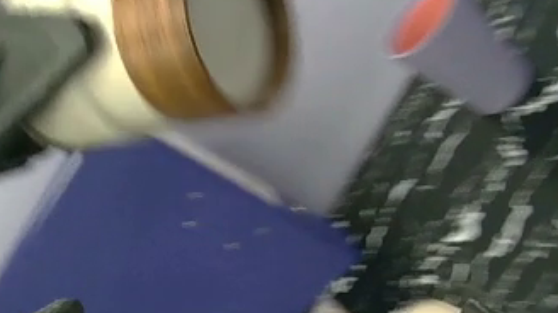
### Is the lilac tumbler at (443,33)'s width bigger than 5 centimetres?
Yes

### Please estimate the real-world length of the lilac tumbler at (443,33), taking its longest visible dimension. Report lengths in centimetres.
Approximately 14.5 centimetres

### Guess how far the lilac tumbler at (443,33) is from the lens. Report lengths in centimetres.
Approximately 59.0 centimetres

